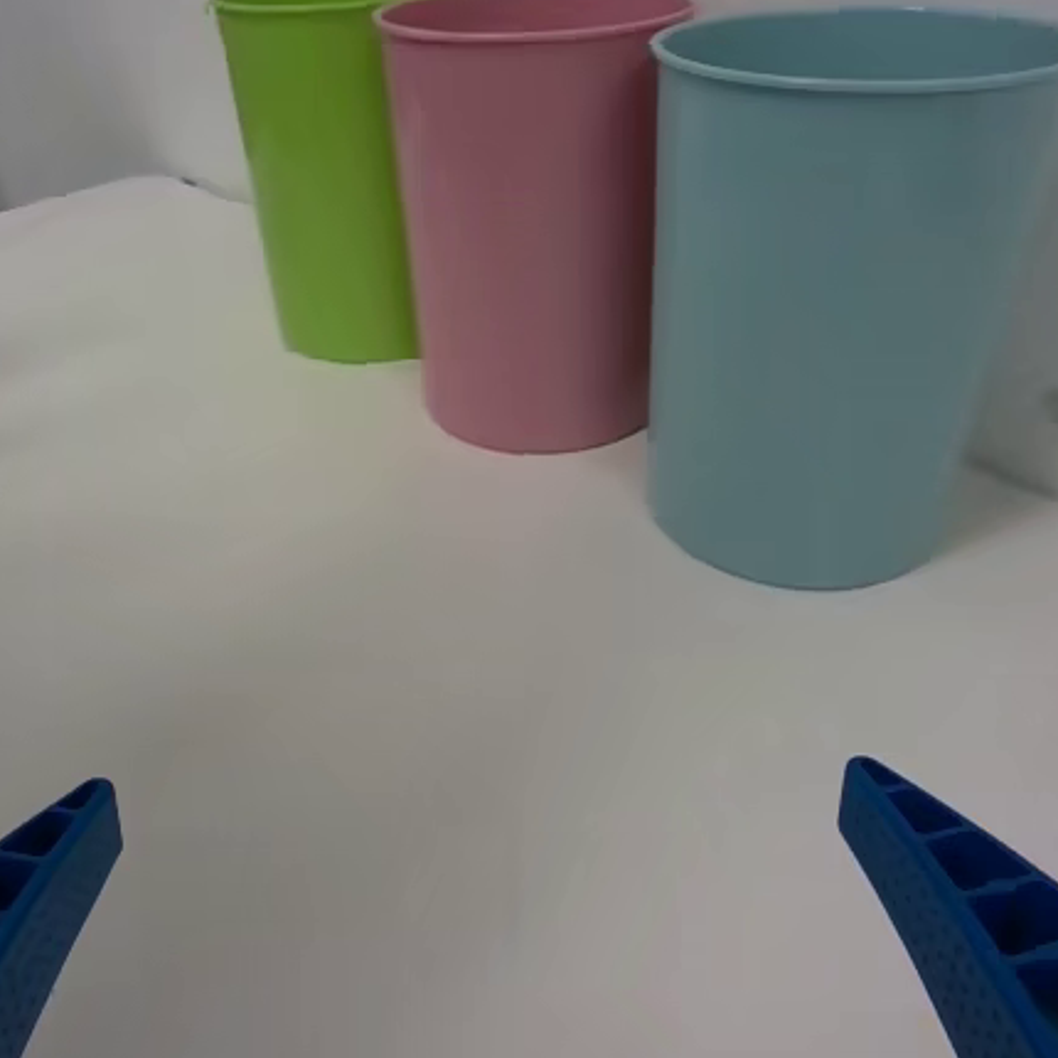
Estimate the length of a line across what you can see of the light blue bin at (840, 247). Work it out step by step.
Actual span: about 26.2 cm
Edge pixels: (860, 584), (863, 9)
Apparent span = sqrt((863 - 860)^2 + (584 - 9)^2) = 575 px
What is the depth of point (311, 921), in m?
0.33
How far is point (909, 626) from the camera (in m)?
0.42
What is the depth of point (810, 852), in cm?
33.6
